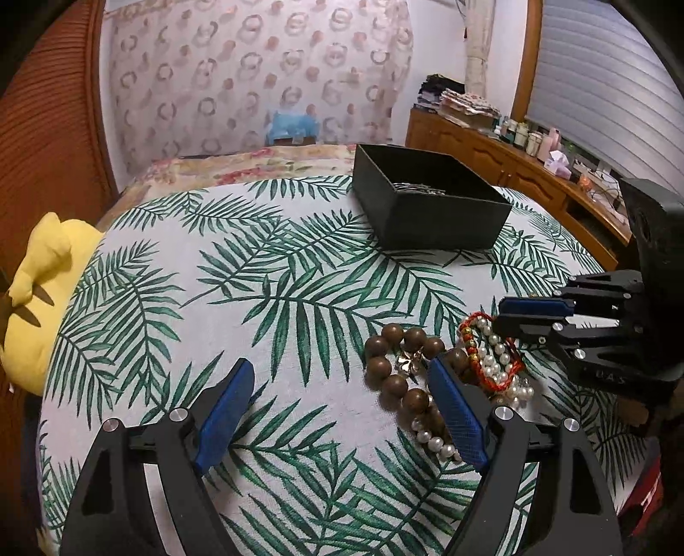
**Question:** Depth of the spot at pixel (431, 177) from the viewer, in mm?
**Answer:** 298 mm.

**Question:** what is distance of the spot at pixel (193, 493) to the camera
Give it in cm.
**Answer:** 4.1 cm.

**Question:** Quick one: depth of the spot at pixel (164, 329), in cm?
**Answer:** 14.6 cm.

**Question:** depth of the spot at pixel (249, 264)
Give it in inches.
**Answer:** 7.7 in.

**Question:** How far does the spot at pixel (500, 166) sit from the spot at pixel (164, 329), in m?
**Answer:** 1.626 m.

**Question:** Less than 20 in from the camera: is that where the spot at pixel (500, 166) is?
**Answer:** No.

